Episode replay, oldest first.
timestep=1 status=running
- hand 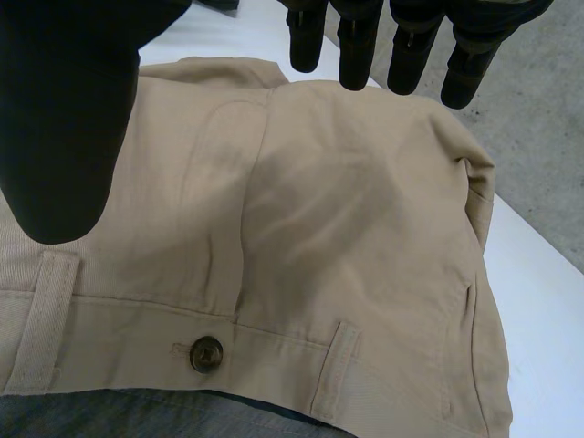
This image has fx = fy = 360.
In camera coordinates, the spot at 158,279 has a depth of 19 centimetres.
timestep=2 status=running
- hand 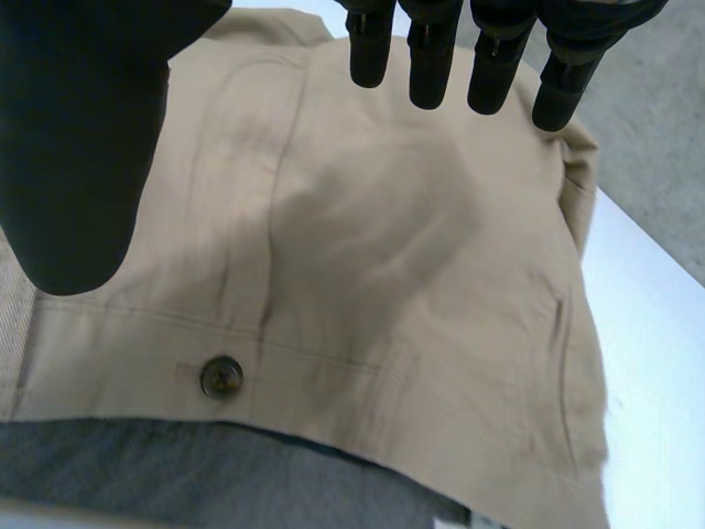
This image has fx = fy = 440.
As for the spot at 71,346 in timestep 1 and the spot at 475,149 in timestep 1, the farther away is the spot at 475,149 in timestep 1.
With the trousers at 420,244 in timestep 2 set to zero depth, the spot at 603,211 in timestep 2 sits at 33 centimetres.
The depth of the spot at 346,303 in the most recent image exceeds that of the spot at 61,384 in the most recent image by 7 centimetres.
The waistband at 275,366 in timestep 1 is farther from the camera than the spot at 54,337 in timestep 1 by 6 centimetres.
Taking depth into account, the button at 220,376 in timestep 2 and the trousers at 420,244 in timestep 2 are 13 centimetres apart.
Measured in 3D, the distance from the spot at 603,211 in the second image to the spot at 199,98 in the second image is 55 centimetres.
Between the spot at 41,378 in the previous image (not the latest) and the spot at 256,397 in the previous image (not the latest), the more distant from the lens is the spot at 256,397 in the previous image (not the latest).
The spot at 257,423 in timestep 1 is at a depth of 18 centimetres.
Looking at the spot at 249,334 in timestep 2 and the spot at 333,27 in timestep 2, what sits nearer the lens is the spot at 249,334 in timestep 2.
